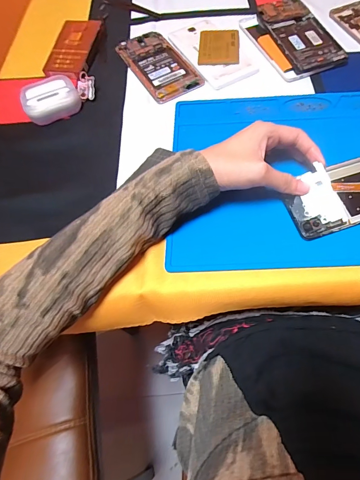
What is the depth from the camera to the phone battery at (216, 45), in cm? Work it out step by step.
Edges: (198, 47), (239, 47)
True size parallel to the image plane ≈ 5.7 cm
Size in the image = 239 - 198 = 41 px
Focal length ≈ 310 px
Distance = focal length * true size / size in the image = 310 * 5.7 / 41 = 43.1 cm
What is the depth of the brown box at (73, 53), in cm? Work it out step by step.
Edges: (100, 20), (72, 79)
True size parallel to the image plane ≈ 9.2 cm
Size in the image = sqrt((100 - 72)^2 + (79 - 20)^2) = 65 px
Distance = focal length * true size / size in the image = 310 * 9.2 / 65 = 43.9 cm
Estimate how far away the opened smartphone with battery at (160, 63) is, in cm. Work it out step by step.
Edges: (135, 37), (182, 95)
True size parallel to the image plane ≈ 10.2 cm
Size in the image = sqrt((182 - 135)^2 + (95 - 37)^2) = 75 px
Distance = focal length * true size / size in the image = 310 * 10.2 / 75 = 42.2 cm
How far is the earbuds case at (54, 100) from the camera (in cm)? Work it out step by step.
Edges: (23, 110), (77, 90)
True size parallel to the image plane ≈ 7.2 cm
Size in the image = sqrt((77 - 23)^2 + (110 - 90)^2) = 58 px
Distance = focal length * true size / size in the image = 310 * 7.2 / 58 = 38.5 cm
